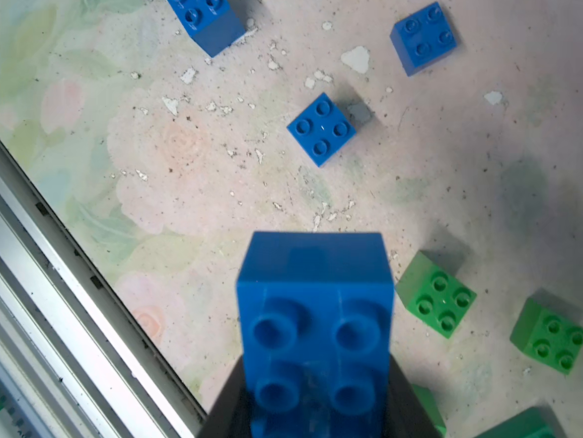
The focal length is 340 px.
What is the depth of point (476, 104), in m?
0.240
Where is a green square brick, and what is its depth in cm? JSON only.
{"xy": [549, 337], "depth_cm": 22.0}
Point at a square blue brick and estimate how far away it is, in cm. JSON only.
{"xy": [423, 39], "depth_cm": 22.3}
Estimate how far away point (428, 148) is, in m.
0.242
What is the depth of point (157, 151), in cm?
25.6
